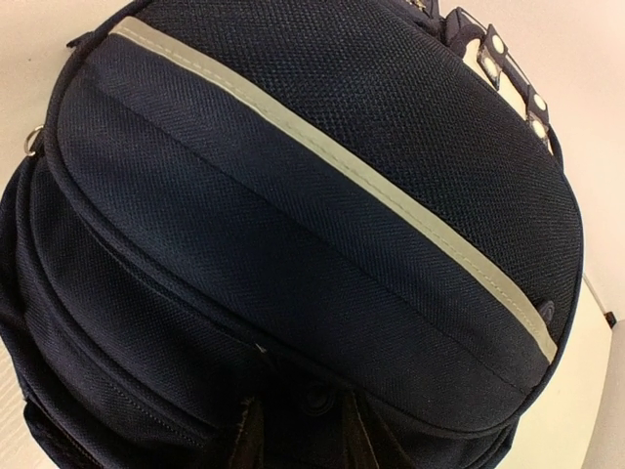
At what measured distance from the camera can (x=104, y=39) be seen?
7.8 centimetres

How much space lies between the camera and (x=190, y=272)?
0.262 ft

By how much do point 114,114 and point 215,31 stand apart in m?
0.038

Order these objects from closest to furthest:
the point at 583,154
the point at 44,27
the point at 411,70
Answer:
the point at 411,70, the point at 44,27, the point at 583,154

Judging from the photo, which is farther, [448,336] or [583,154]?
[583,154]

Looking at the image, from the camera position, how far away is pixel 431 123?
10.8 centimetres

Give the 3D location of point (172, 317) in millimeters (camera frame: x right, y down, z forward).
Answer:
(-35, 22, 83)

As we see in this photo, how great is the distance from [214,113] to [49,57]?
277 mm

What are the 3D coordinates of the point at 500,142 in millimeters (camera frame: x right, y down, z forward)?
(81, -39, 121)

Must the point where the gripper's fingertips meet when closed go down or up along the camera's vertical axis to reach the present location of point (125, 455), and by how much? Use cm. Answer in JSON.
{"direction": "down", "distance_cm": 2.2}

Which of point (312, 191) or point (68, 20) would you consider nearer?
point (312, 191)

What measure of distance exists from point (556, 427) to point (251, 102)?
1.448 ft

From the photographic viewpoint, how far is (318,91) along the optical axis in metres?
0.094

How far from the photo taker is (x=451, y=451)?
106 millimetres

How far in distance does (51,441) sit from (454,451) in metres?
0.164

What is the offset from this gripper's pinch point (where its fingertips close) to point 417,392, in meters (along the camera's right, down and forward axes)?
(0.033, -0.002, 0.001)

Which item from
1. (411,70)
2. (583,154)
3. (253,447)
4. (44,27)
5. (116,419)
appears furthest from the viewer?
(583,154)

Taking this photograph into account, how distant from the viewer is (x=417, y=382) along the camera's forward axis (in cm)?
9.5

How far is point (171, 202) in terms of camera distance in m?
0.080

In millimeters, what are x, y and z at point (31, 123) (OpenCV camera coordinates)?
(-211, -86, 190)

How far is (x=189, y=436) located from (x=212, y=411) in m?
0.012

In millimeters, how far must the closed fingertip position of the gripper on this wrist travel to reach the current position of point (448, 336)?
49

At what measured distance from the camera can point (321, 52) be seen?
0.098 meters

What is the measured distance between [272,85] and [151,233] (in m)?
0.052

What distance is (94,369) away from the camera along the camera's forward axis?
3.17 inches

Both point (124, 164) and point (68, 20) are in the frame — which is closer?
point (124, 164)

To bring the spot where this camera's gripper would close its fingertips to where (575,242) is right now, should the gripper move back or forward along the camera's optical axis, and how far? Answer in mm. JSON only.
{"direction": "forward", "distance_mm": 40}
